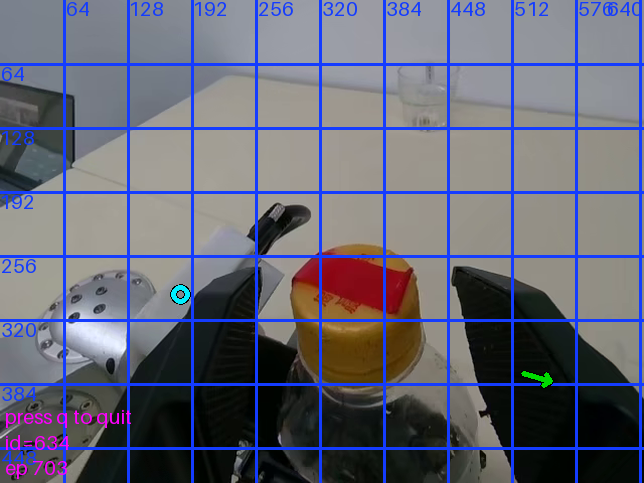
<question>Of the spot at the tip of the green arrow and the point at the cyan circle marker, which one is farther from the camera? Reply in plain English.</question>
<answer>When the point at the cyan circle marker and the spot at the tip of the green arrow are compared by camera distance, the farther is the point at the cyan circle marker.</answer>
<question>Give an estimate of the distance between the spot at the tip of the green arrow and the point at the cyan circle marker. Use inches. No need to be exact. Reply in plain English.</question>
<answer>The estimated distance from the point at the cyan circle marker to the spot at the tip of the green arrow is 4 inches.</answer>
